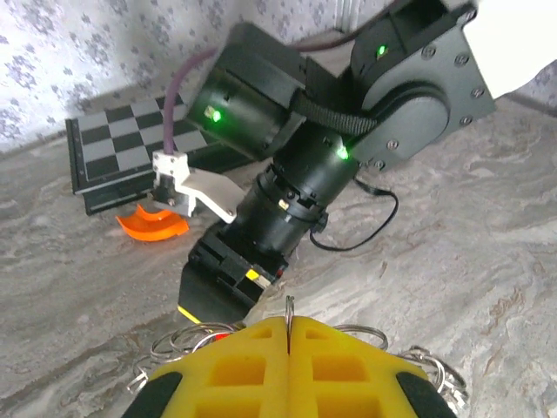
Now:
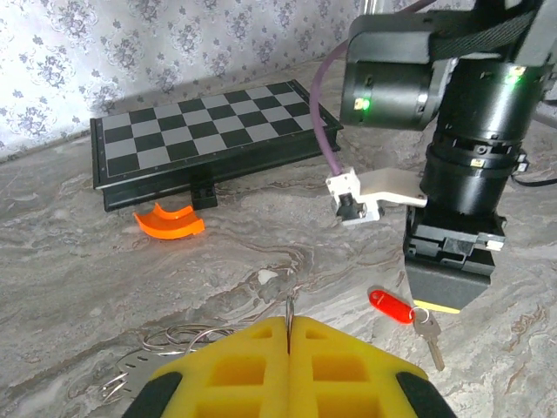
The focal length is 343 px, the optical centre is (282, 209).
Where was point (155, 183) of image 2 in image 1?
[136, 184]
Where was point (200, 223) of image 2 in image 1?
[184, 223]
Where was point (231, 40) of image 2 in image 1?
[206, 30]
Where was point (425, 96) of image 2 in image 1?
moved
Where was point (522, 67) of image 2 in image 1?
moved
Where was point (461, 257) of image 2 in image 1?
moved
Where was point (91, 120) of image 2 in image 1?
[67, 121]
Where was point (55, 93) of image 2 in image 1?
[26, 94]
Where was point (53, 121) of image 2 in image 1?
[27, 123]
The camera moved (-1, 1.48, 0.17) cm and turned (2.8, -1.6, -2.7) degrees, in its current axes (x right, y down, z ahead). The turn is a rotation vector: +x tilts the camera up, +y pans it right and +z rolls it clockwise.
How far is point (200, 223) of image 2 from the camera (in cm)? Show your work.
Match in image 1: (184, 223)
Lens distortion: small
Corrected for the turn = (184, 223) rotated by (-2.8, 1.6, 2.7) degrees = (193, 235)
Disparity in y = 235 - 223 = 12 px
Pixels from centre = 235 - 209 = 26 px
Depth = (focal length * move down - pixels from centre * move ahead) / disparity = (343 * 1.48 - 26 * 0.17) / 12 = (507.64 - 4.42) / 12 = 503.22 / 12 = 41.9 cm
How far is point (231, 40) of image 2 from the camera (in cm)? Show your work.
Match in image 1: (206, 30)
Lens distortion: small
Corrected for the turn = (206, 30) rotated by (-2.8, 1.6, 2.7) degrees = (226, 49)
Disparity in y = 49 - 40 = 9 px, too small to triangulate
Depth by eye: about 68.3 cm
